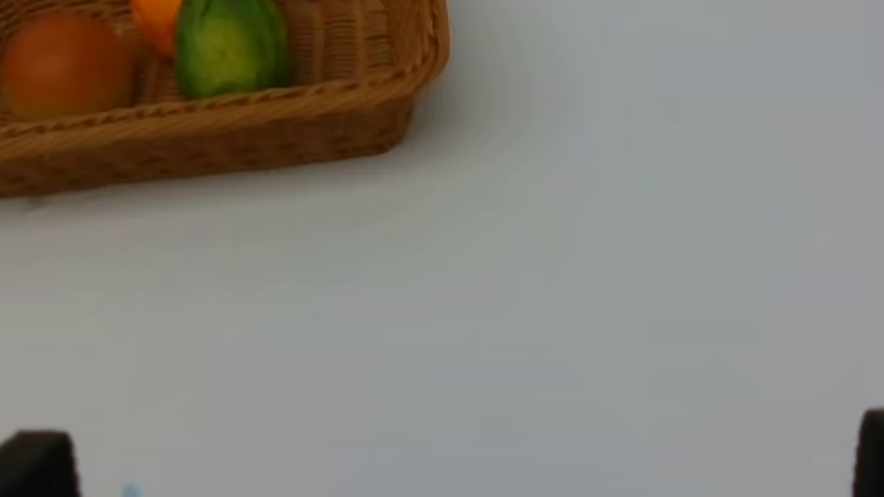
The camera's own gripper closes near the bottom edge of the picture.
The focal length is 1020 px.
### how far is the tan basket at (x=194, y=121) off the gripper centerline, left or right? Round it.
Left 12 cm.

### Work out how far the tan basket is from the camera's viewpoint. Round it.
49 cm.

